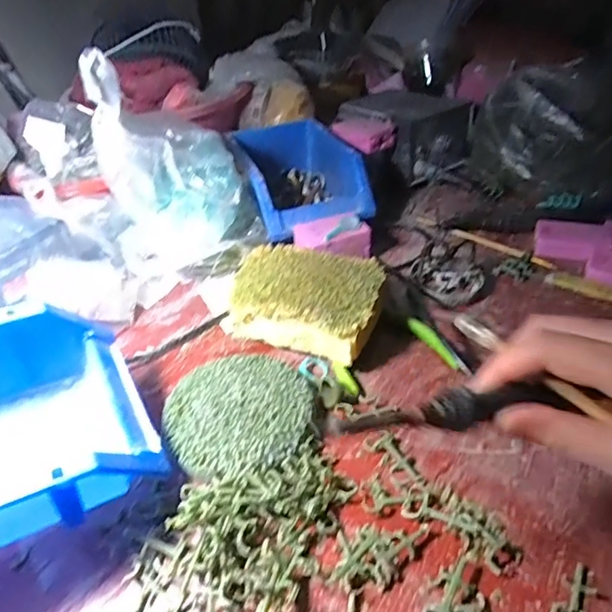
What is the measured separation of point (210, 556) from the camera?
0.267m

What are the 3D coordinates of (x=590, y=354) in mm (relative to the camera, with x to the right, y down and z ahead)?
(130, 22, 230)

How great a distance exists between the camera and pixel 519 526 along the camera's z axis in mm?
297

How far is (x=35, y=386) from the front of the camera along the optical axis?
35.3 cm

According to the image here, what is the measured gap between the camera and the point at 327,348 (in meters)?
0.393

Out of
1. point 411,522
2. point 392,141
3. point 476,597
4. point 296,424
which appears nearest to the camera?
point 476,597

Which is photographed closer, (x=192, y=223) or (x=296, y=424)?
(x=296, y=424)

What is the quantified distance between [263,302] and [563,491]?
0.799 feet

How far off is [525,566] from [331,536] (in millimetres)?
109

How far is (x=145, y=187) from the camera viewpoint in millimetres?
459

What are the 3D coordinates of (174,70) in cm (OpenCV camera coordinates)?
(-16.6, -29.6, 63.3)

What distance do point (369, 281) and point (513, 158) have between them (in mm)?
280

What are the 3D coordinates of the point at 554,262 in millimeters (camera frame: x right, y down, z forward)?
(248, -44, 503)

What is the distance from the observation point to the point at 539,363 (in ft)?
0.791

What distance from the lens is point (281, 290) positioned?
0.410 m

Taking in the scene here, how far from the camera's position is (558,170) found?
1.853 ft

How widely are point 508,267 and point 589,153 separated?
0.196 m

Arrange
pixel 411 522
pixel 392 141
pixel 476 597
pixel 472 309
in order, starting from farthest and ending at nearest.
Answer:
pixel 392 141
pixel 472 309
pixel 411 522
pixel 476 597

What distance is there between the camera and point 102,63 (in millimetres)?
396

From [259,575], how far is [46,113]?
0.542 m

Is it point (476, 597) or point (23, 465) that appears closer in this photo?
point (476, 597)

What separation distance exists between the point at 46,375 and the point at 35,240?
120 mm

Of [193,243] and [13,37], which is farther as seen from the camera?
[13,37]
